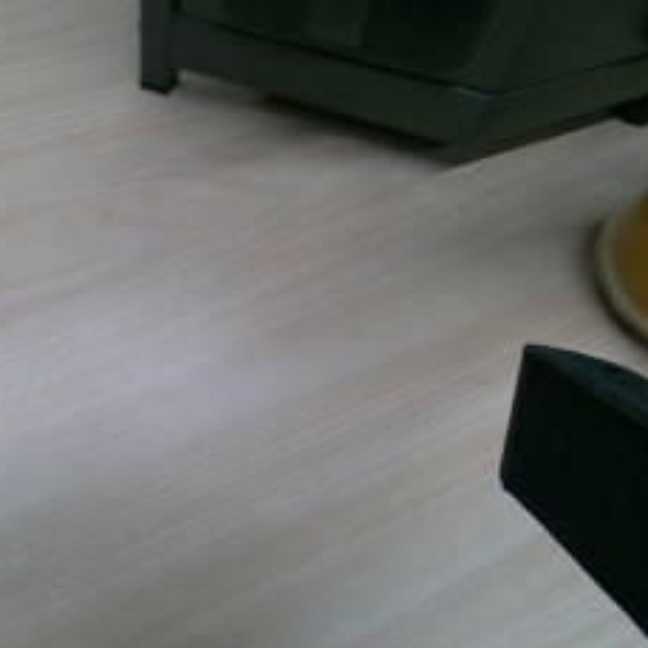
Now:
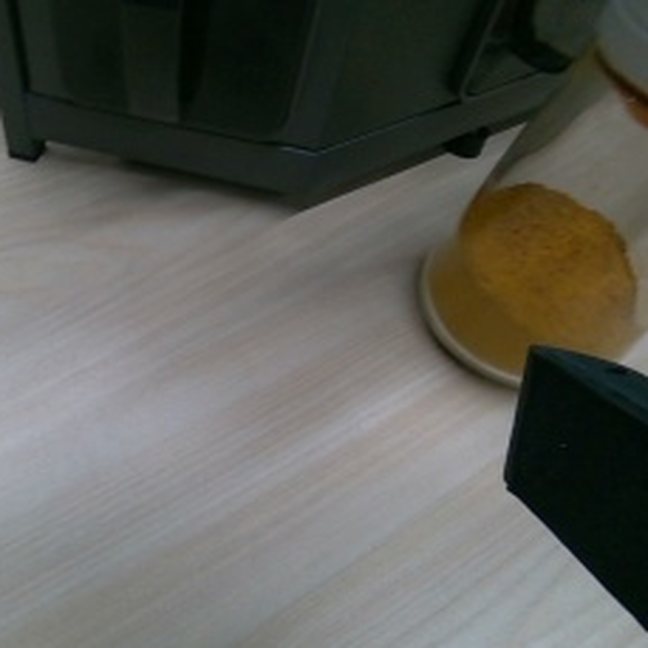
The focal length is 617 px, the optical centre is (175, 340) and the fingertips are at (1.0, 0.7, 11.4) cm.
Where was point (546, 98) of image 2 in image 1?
out of view
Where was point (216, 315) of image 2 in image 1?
[367, 266]
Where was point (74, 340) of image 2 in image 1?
[214, 279]
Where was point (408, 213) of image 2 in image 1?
[576, 177]
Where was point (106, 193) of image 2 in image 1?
[243, 132]
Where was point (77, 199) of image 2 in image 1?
[213, 135]
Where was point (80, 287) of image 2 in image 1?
[219, 224]
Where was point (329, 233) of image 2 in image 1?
[488, 191]
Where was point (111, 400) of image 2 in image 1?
[253, 346]
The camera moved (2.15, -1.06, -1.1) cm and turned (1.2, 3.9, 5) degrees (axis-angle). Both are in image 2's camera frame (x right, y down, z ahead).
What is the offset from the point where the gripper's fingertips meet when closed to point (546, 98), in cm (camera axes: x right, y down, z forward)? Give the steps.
In image 1: out of view, so can't triangulate
Depth: about 19.5 cm
Right of the camera: about 11.9 cm
Down from the camera: about -7.8 cm
Offset = (right, down, depth) - fingertips = (11.9, -7.8, 19.5) - (1.0, 0.7, 11.4) = (10.9, -8.5, 8.1) cm
Would the fingertips close on that exact spot? no
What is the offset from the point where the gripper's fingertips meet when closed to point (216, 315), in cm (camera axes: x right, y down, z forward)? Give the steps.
In image 1: (367, 266)
Lens distortion: small
Without the rotation = (367, 266) rotated by (-1.2, -3.9, -5) degrees = (315, 266)
Shift in x = 315 - 216 = 99 px
Pixels from centre = 315 - 175 = 140 px
Depth = (focal length * move right - pixels from centre * move ahead) / shift = (617 * 2.15 - 140 * (-1.1)) / 99 = (1326.55 - (-154)) / 99 = 1480.55 / 99 = 15.0 cm
Right of the camera = (x - centre x) * depth / focal length = (216 - 175) * 15.0 / 617 = 1.0 cm
Down from the camera = (y - centre y) * depth / focal length = (315 - 340) * 15.0 / 617 = -0.6 cm
Offset = (right, down, depth) - fingertips = (1.0, -0.6, 15.0) - (1.0, 0.7, 11.4) = (0.0, -1.3, 3.6) cm
Would the fingertips close on that exact spot? no
